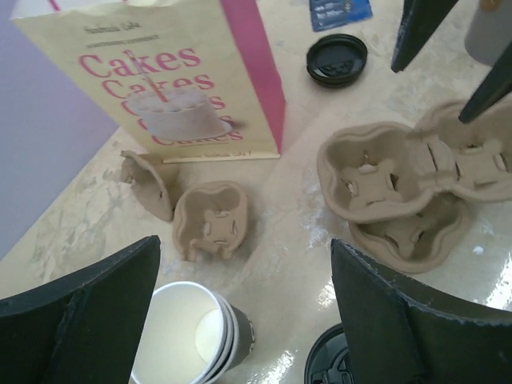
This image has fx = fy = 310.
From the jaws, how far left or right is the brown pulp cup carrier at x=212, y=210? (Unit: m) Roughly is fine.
0.06 metres to the left

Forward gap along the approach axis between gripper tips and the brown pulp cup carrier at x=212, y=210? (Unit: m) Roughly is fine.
0.21 metres

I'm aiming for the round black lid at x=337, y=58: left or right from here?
Right

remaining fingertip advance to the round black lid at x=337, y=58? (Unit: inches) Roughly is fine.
16 inches

